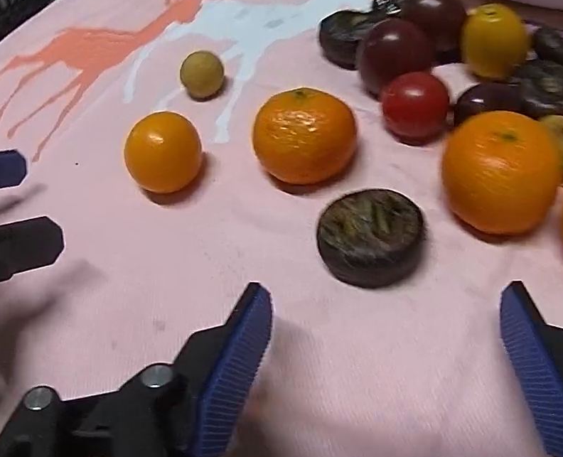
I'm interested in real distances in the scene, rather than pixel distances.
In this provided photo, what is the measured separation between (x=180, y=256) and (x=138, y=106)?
0.12m

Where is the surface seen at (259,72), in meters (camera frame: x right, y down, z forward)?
(-0.015, -0.088, 0.241)

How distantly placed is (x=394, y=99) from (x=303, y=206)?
6.0 centimetres

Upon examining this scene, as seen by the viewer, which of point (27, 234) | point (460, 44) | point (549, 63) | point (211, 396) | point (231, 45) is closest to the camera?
point (211, 396)

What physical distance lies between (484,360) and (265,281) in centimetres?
7.8

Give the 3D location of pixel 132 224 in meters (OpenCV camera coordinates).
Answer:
(-0.067, 0.000, 0.187)

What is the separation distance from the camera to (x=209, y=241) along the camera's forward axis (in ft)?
0.57

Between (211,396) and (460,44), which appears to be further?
(460,44)

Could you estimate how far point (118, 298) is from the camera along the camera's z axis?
16.2cm

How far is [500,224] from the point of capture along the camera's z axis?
134 mm

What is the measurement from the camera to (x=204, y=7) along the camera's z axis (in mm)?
313

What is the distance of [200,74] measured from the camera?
0.743 ft

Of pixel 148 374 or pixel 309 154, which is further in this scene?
pixel 309 154

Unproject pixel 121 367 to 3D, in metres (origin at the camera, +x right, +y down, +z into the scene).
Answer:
(-0.058, 0.049, 0.142)

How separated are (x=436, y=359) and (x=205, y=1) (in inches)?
12.50

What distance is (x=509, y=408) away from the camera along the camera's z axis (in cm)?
10.8

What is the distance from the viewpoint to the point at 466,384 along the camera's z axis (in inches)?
4.59

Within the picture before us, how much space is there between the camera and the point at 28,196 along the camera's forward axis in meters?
0.22

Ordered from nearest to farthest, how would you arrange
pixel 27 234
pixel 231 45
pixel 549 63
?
pixel 27 234 < pixel 549 63 < pixel 231 45

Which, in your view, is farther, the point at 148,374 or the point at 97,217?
the point at 97,217

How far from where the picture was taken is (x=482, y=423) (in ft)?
0.35

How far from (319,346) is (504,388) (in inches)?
2.31

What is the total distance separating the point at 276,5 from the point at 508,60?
0.597ft
